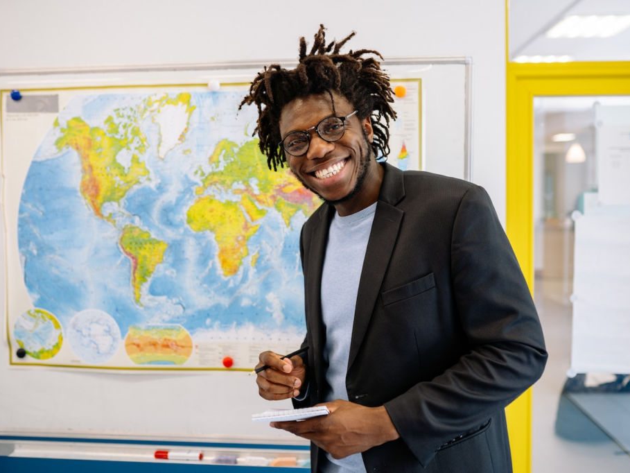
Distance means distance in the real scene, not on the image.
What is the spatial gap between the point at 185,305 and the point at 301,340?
53cm

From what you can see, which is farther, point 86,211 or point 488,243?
point 86,211

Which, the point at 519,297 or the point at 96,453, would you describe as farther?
the point at 96,453

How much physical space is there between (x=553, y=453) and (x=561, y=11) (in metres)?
2.52

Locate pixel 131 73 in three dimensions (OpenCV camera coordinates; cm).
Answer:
(-80, -71, 194)

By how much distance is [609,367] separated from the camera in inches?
73.3

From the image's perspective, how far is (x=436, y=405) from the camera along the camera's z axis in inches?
37.4

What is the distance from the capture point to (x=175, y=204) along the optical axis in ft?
6.36

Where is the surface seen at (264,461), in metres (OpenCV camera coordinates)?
(-0.22, 0.98, 1.92)

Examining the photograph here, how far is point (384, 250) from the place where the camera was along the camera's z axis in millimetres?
1105

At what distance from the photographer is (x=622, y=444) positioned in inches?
76.0

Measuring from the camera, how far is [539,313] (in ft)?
6.42

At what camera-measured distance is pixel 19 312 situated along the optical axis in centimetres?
205

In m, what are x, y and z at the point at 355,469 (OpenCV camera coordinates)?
(0.11, 0.63, 1.19)

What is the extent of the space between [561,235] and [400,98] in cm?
93

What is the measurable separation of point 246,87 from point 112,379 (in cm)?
142

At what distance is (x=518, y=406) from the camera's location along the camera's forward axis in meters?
1.86

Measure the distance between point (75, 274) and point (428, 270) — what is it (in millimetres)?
1646

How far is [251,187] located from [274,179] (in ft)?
0.35

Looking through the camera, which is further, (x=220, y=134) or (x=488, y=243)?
(x=220, y=134)

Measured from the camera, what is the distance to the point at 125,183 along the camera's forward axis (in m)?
1.96
